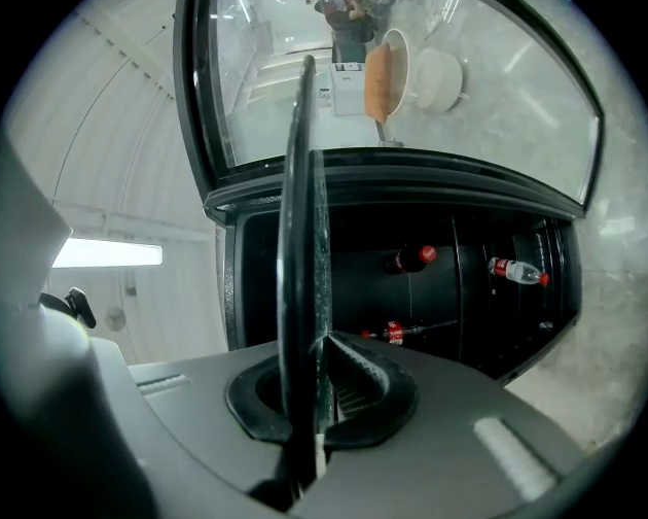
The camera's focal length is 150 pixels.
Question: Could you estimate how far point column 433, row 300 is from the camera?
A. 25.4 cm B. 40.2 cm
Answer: B.

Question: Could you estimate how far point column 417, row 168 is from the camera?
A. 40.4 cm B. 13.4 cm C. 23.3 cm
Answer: B.

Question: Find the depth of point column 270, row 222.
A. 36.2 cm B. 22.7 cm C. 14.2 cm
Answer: B.

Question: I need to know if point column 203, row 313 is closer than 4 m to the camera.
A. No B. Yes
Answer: B.

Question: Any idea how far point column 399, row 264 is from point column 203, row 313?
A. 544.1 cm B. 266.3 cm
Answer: B.

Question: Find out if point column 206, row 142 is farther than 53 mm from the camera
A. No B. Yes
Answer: B.

